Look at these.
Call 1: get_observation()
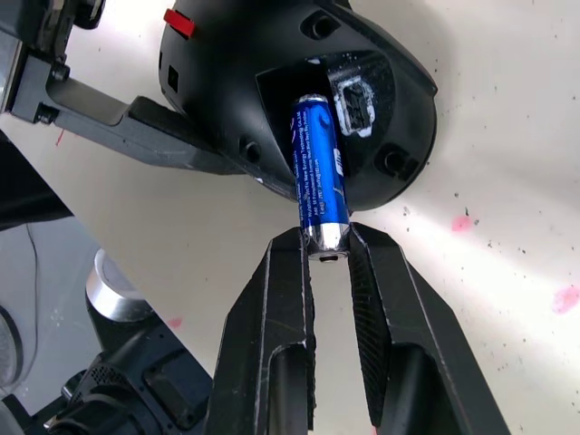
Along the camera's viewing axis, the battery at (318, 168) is 99 mm out.
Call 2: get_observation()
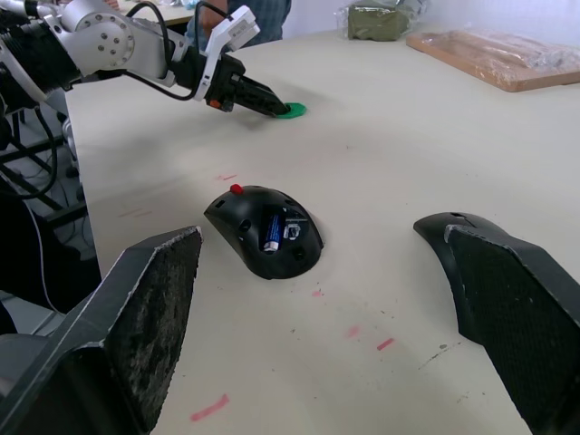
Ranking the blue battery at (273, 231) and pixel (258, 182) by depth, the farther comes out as pixel (258, 182).
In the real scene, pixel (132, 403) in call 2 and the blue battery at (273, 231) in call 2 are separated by 195 mm, point to point.
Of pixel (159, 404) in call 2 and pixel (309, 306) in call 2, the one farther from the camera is pixel (309, 306) in call 2.
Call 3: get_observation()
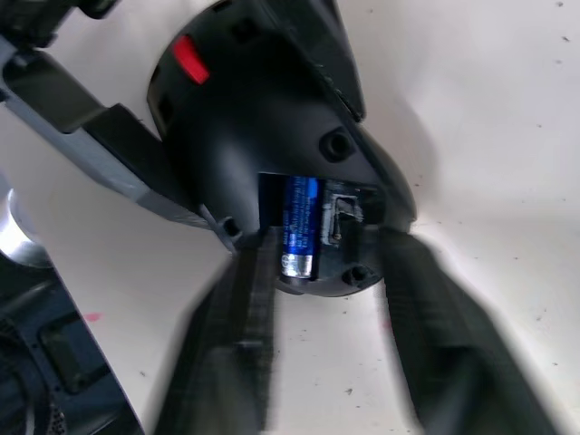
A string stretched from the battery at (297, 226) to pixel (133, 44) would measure 101 mm.
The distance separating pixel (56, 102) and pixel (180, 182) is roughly 39 mm.
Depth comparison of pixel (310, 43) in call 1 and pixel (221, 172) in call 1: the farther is pixel (221, 172) in call 1.
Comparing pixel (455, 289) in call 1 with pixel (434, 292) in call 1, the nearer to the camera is pixel (434, 292) in call 1.
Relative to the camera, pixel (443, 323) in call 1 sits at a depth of 63 mm.
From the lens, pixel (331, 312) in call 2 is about 220 mm away.
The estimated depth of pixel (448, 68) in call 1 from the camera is 109 mm.
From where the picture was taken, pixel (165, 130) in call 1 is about 112 mm away.
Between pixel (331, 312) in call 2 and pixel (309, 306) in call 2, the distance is 14 mm.
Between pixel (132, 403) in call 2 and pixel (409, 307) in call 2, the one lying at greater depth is pixel (409, 307) in call 2.
